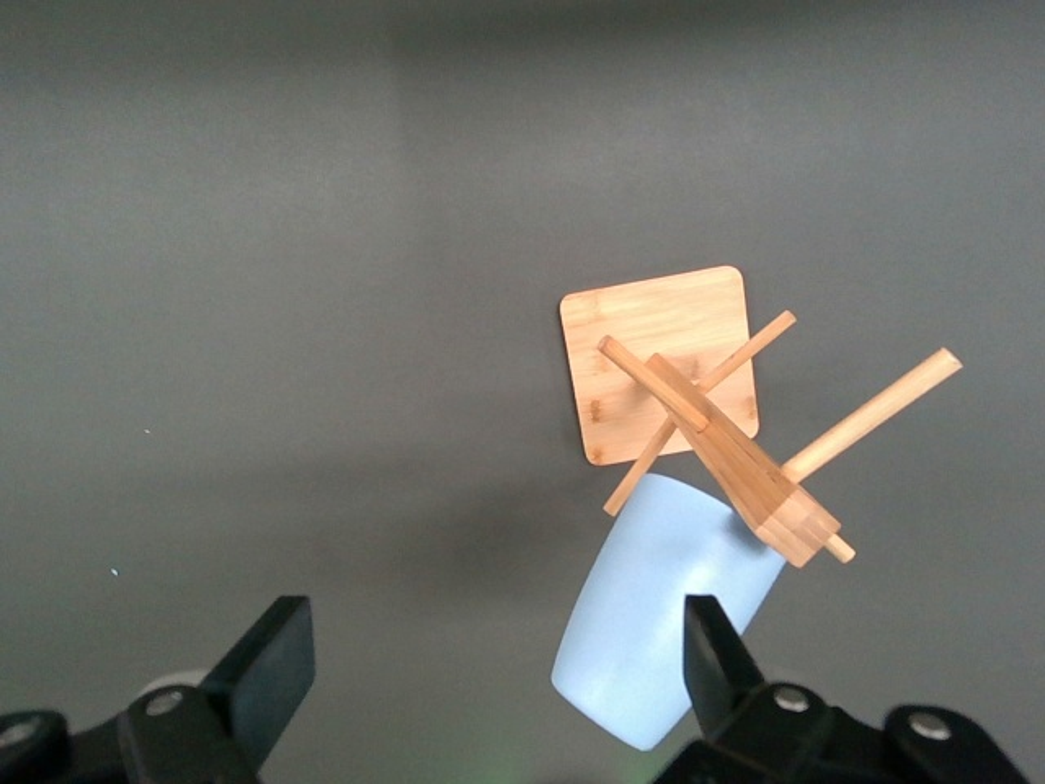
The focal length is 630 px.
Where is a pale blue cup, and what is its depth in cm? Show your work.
Position in the image: (676, 543)
Edge pixels: (590, 718), (723, 505)
Apparent span = sqrt((723 - 590)^2 + (718 - 505)^2) = 251 px
True span: about 10.9 cm
Depth = focal length * true span / apparent span = 630 * 10.9 / 251 = 27.4 cm
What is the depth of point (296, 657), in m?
0.142
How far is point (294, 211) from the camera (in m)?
0.555
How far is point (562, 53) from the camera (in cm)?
52.4
